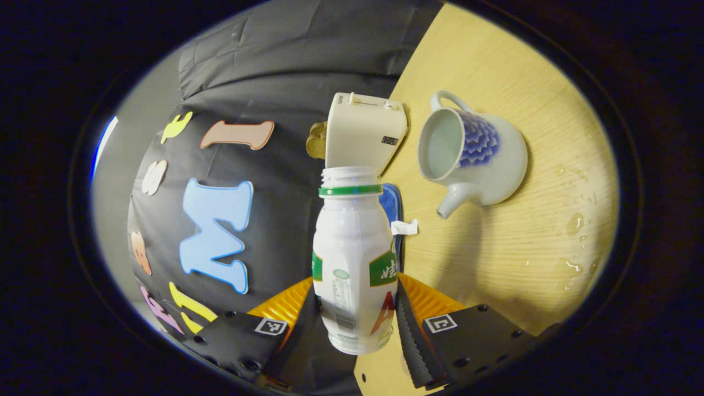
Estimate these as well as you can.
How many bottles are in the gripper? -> There is one bottle in the gripper.
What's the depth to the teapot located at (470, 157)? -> approximately 0.089 m
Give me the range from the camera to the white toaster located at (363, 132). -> approximately 0.330 m
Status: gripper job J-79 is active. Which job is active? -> The active job is J-79.
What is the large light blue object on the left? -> It is a light blue letter shape, like an M or W.
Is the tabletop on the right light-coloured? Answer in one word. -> Yes
